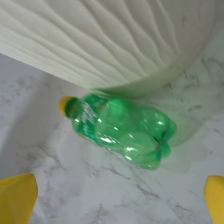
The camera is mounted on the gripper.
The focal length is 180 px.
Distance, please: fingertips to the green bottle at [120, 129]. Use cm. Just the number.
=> 9.0
